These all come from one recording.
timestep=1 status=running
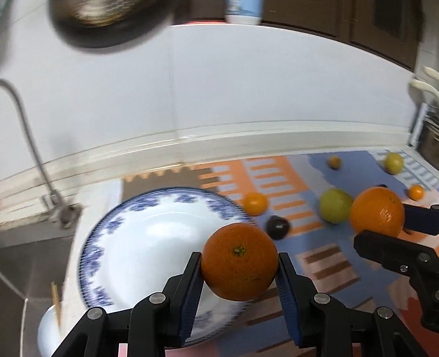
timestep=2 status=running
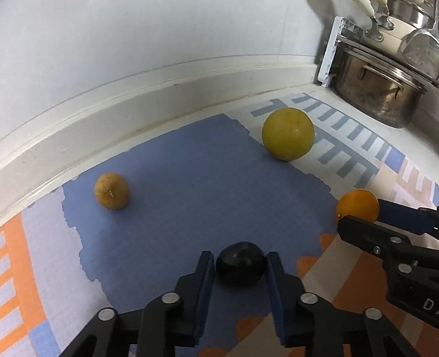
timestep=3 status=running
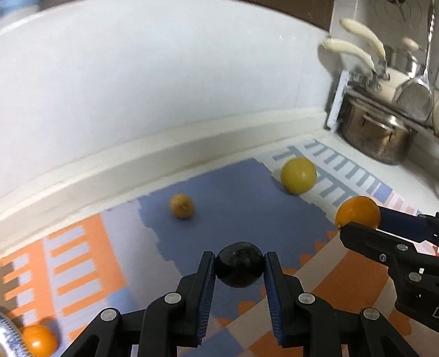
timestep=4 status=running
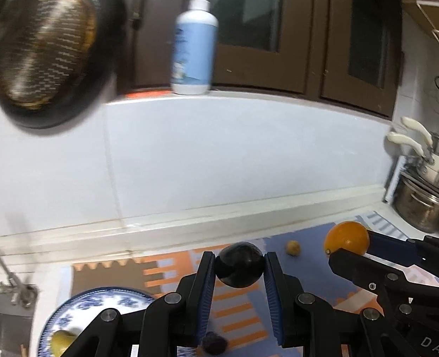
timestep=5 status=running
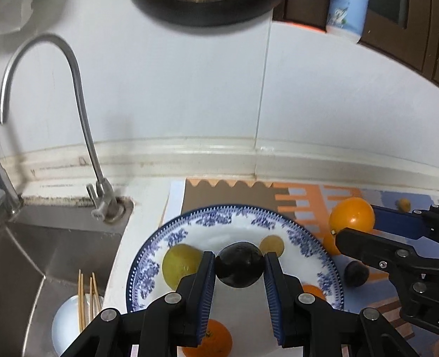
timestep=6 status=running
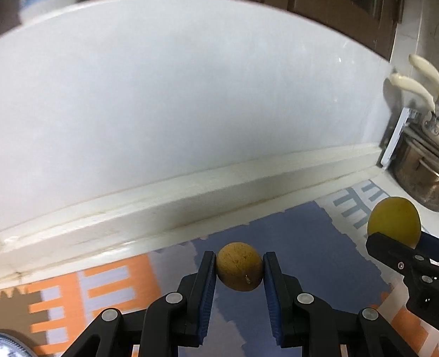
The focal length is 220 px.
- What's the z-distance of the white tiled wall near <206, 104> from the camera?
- About 7.9 inches from the camera.
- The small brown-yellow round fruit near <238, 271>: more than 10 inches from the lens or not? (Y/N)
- N
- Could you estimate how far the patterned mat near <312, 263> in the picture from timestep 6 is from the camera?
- Maybe 8.5 inches.
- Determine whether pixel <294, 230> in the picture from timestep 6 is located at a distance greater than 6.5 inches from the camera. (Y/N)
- Y
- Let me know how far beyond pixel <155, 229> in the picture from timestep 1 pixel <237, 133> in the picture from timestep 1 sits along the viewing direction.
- The gap is 5.4 inches.
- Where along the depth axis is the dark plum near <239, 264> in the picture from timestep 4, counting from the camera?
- Its depth is about 4.1 inches.
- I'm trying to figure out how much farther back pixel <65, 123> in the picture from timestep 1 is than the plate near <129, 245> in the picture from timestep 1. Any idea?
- My estimate is 2.5 inches.
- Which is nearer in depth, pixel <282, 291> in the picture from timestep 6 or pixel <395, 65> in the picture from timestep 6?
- Looks like pixel <282, 291> in the picture from timestep 6.
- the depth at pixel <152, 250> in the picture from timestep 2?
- About 5.1 inches from the camera.
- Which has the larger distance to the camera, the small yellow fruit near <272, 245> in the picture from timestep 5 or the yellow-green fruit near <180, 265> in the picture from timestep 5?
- The small yellow fruit is deeper.
